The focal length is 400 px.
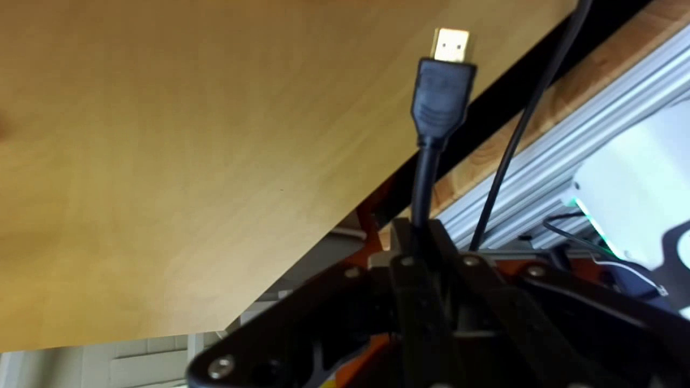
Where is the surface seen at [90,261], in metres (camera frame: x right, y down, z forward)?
(-0.227, 0.057, 0.350)

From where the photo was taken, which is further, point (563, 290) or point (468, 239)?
point (468, 239)

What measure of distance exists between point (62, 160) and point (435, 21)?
0.798ft

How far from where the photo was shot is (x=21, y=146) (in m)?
0.229

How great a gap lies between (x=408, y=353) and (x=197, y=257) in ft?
1.181

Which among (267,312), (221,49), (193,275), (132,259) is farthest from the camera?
(193,275)

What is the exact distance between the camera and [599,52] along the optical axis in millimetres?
331

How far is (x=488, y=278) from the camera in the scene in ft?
0.381

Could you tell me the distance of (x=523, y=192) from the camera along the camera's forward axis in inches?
16.04

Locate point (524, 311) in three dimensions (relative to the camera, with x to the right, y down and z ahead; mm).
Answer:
(42, 28, 95)

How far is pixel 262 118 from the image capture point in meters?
0.263

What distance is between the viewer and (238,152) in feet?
0.931

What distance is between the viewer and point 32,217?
0.922 feet

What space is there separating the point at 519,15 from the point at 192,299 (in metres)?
0.452

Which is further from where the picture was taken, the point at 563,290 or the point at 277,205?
the point at 277,205

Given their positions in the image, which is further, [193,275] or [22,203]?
[193,275]

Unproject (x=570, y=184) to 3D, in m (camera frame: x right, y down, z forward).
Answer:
(0.224, -0.013, 0.398)

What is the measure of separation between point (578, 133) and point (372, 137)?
0.189 meters

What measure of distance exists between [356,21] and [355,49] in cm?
1.8

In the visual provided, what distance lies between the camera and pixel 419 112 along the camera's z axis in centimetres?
13.4

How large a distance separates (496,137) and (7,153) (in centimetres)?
39.3

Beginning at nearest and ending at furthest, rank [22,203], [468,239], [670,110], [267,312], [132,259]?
[267,312]
[22,203]
[670,110]
[132,259]
[468,239]

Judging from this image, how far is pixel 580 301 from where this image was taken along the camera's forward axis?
0.348ft
